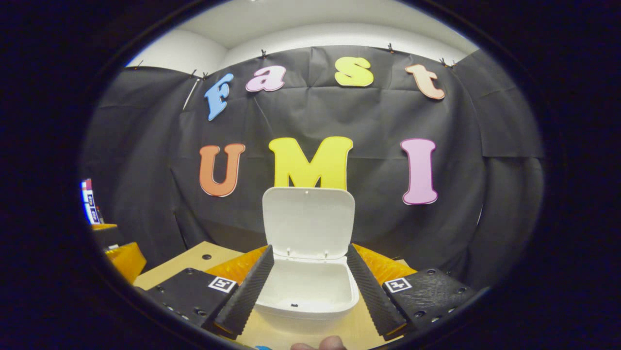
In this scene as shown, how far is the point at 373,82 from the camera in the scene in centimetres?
56.8

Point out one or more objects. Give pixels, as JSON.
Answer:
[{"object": "white desktop bin", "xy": [306, 312]}]

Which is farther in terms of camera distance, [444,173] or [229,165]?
[229,165]

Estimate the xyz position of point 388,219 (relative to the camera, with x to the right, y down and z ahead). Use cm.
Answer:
(31.1, 18.2, 55.4)

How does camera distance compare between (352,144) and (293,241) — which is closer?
(293,241)

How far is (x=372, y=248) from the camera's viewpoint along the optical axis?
1.912ft

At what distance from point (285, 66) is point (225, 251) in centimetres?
123.1

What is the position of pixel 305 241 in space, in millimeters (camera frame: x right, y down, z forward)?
(-14, 152, 313)

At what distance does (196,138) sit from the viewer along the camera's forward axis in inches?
27.70

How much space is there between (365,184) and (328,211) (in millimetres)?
340

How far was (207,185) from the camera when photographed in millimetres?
700

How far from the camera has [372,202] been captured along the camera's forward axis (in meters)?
0.569

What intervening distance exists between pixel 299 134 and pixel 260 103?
316mm

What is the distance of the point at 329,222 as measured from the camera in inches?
11.75

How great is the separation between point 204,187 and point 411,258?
3.814ft

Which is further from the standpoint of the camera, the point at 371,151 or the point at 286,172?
the point at 286,172

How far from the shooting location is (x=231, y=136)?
2.302 ft

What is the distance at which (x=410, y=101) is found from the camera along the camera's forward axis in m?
0.513
